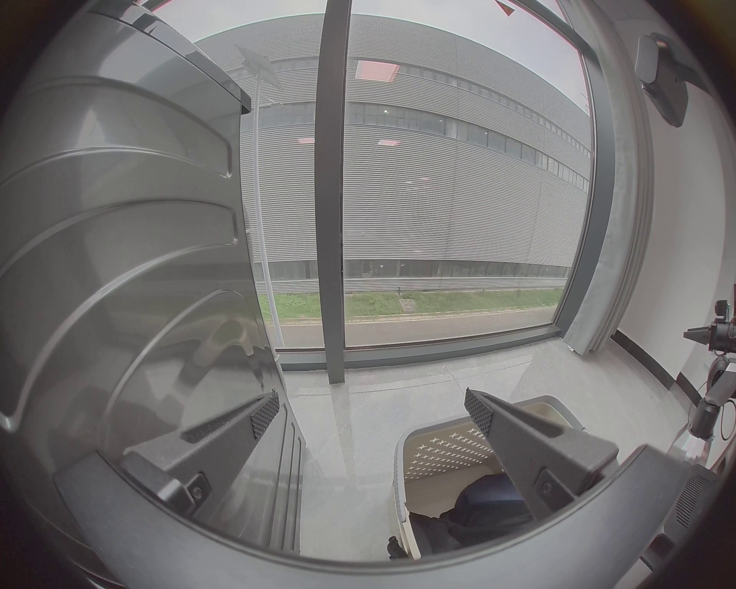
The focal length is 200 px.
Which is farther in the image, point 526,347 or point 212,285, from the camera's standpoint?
point 526,347

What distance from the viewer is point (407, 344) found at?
927 mm

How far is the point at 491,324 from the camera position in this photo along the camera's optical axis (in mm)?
980

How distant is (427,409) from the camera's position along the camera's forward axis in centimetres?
65.9

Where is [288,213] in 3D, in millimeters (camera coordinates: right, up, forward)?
(-254, 263, 590)

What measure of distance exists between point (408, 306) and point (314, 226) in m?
0.502

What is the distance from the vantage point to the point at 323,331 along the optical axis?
0.648 meters

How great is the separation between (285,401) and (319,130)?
0.652 metres

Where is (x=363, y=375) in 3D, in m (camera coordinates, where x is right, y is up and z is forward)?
(-0.015, -0.343, 0.816)

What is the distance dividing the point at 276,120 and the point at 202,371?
69.0cm

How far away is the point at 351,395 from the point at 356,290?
1.341ft

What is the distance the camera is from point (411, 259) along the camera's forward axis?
0.756 metres

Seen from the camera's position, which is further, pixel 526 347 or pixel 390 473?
pixel 526 347

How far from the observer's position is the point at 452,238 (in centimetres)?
73.9

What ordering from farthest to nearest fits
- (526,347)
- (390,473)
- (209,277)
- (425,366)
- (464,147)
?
(526,347) → (425,366) → (464,147) → (390,473) → (209,277)

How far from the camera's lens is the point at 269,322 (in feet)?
2.538

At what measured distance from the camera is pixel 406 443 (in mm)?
271

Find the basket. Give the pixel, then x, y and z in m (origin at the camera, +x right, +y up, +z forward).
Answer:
[437, 460], at (0.163, -0.382, 0.362)
